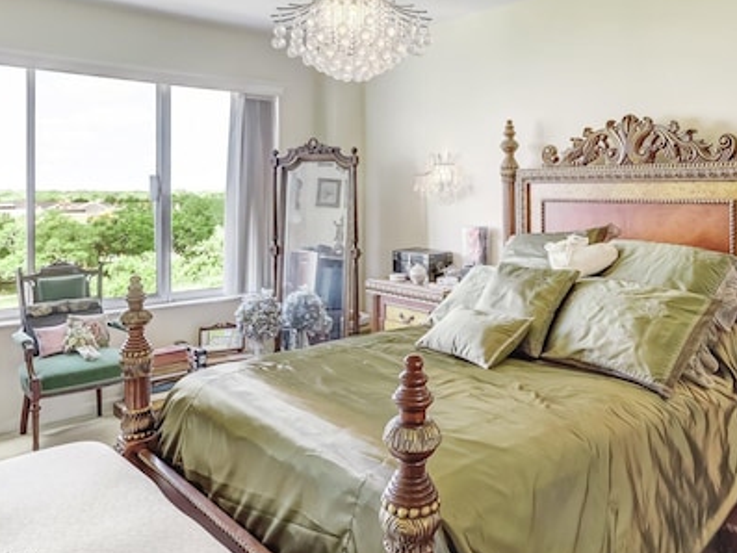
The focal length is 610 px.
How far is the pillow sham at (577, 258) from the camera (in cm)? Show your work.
Opposite edges: (545, 246), (616, 259)
True size ~ 35.1 cm
Size in pixels = sqrt((616 - 545)**2 + (259 - 246)**2) = 72 px
Depth = focal length * true size / size in pixels = 610 * 35.1 / 72 = 297.4 cm
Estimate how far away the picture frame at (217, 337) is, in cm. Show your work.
Opposite edges: (198, 337), (243, 336)
True size ~ 33.2 cm
Size in pixels = sqrt((243 - 198)**2 + (337 - 336)**2) = 45 px
Depth = focal length * true size / size in pixels = 610 * 33.2 / 45 = 450.0 cm
